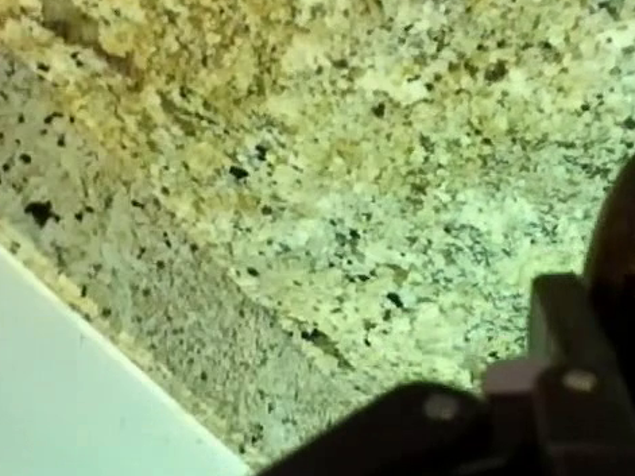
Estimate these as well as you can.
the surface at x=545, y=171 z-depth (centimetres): 58.6
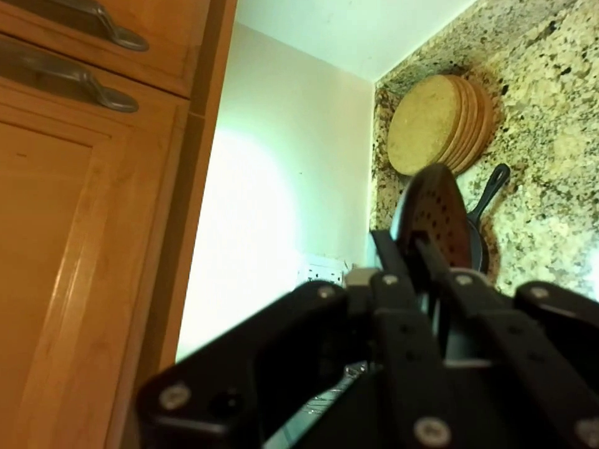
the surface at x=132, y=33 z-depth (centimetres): 34.0
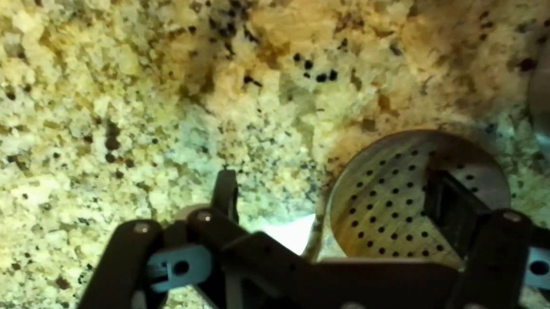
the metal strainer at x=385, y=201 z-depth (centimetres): 17.4
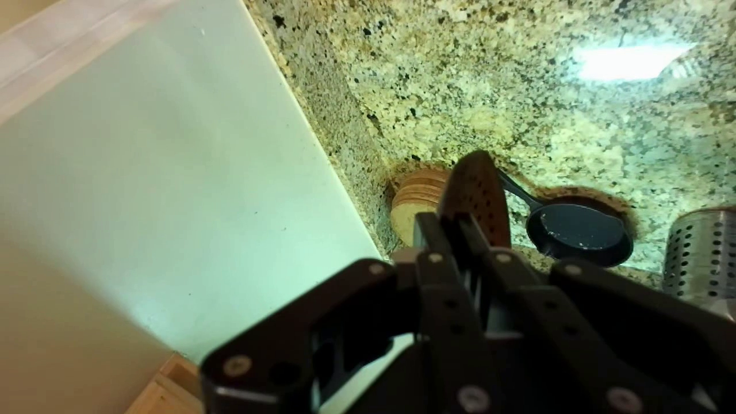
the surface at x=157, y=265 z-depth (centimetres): 51.1
